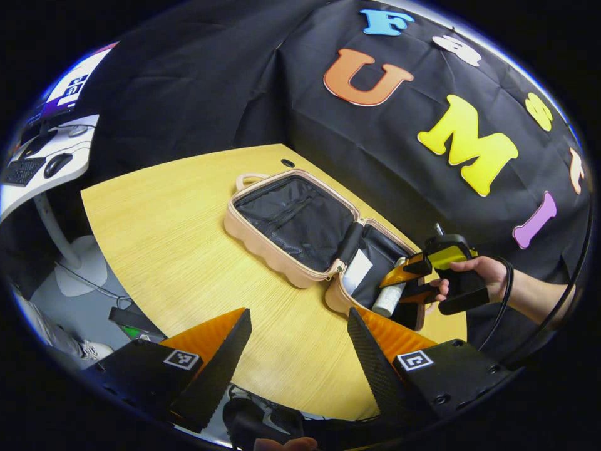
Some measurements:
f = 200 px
| the point at (339, 267) depth value | 304 millimeters. |
| camera proximity the light wooden desk near (168, 250) vs the point at (407, 90) | The light wooden desk near (168, 250). |
| distance camera to the point at (305, 215) | 399 millimeters. |
| the light wooden desk near (168, 250) to the beige suitcase near (256, 235) dist | 135 millimeters. |
| the point at (329, 196) observed depth | 500 millimeters. |
| the point at (277, 186) camera distance | 419 millimeters. |
| the beige suitcase near (256, 235) compared to the point at (216, 156), nearer | The beige suitcase near (256, 235). |
